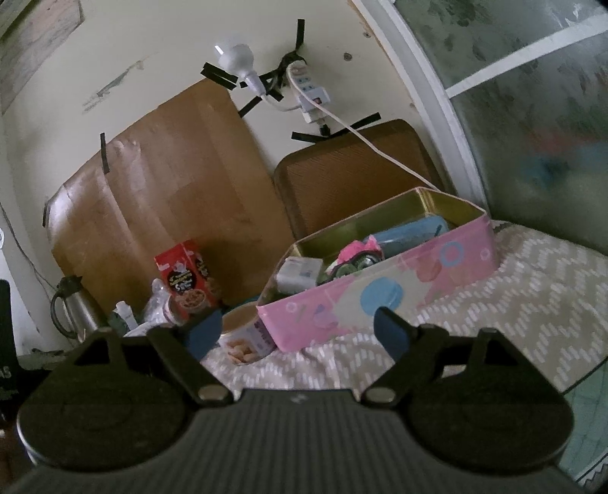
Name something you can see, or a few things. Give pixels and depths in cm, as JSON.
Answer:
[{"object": "blue cloth roll", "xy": [410, 234], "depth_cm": 40.3}]

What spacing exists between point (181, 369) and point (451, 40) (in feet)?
2.125

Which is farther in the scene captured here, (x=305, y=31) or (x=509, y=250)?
(x=305, y=31)

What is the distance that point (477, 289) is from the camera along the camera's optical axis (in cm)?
26.5

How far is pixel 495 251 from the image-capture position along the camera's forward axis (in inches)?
10.67

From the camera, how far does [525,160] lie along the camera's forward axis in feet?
1.274

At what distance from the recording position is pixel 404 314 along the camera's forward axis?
29.8 centimetres

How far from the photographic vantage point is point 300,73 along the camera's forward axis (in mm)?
561

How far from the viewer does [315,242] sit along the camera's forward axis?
607mm

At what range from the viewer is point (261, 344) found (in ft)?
1.160

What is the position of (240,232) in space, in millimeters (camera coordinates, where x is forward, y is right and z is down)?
(686, -142, -25)

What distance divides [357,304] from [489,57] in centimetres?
48.0

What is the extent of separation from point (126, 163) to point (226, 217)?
332mm

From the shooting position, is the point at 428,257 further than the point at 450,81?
No

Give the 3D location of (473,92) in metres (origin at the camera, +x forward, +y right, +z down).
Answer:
(0.437, 0.359, -0.308)

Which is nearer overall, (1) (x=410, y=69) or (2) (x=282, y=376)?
(2) (x=282, y=376)

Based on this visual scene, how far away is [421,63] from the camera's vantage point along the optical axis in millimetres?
535
